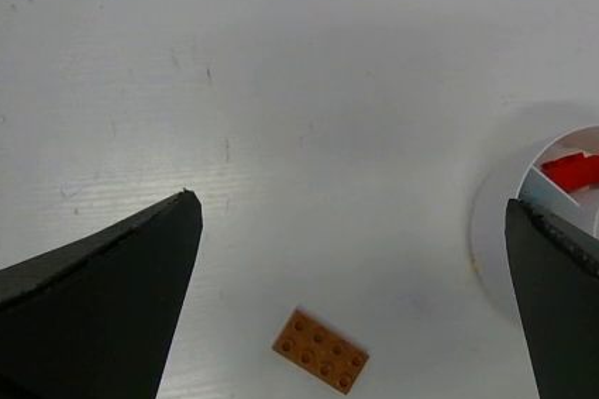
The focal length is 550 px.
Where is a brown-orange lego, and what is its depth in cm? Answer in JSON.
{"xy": [305, 341], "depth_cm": 39.2}
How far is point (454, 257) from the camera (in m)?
0.432
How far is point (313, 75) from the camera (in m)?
0.432
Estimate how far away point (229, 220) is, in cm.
40.1
